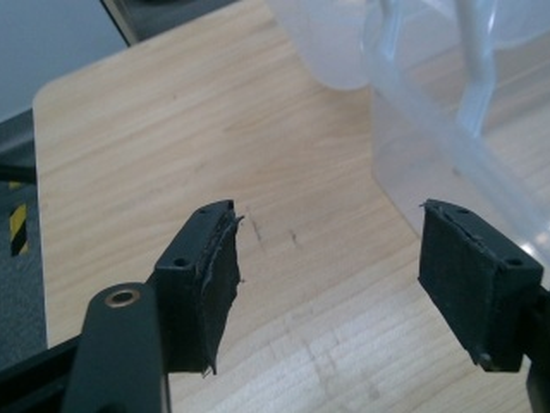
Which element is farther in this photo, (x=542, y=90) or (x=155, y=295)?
(x=542, y=90)

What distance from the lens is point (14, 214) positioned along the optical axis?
115.9 centimetres

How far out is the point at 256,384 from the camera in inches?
7.85

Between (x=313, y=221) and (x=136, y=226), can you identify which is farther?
(x=136, y=226)

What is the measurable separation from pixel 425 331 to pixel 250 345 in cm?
9.6

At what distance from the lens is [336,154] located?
10.66 inches

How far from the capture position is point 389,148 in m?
0.258

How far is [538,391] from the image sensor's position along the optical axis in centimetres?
6.6

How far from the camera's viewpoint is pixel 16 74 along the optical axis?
47.44 inches

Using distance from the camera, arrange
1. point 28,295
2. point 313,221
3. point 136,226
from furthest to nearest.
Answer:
point 28,295
point 136,226
point 313,221

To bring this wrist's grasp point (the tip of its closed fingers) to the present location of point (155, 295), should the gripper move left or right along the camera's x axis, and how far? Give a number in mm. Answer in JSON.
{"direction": "left", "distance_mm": 37}

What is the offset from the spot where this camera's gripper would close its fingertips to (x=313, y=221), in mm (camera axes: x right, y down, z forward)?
(11, 3, 133)

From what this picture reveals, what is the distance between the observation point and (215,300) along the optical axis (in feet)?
0.270

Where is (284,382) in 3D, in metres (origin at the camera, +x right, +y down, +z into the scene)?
(0.005, 0.093, 0.197)

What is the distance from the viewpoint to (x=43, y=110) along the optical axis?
373 millimetres

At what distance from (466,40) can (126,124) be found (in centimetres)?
29.0

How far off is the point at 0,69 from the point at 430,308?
4.715 feet

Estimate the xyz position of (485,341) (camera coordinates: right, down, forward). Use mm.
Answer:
(43, 27, 73)

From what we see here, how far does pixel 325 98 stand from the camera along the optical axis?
304mm

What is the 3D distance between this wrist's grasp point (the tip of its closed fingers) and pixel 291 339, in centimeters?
11.8

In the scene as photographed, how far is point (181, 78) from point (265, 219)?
186 mm

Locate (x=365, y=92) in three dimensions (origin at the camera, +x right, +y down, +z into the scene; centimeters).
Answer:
(7.4, -9.3, 30.0)

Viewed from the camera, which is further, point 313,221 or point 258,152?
point 258,152

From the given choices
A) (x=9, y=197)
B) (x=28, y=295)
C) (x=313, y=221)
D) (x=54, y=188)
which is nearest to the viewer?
(x=313, y=221)

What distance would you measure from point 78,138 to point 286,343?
264 millimetres

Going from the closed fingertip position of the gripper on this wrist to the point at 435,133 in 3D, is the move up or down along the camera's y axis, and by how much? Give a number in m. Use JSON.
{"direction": "up", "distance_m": 0.036}

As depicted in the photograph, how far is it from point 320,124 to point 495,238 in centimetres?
22.4
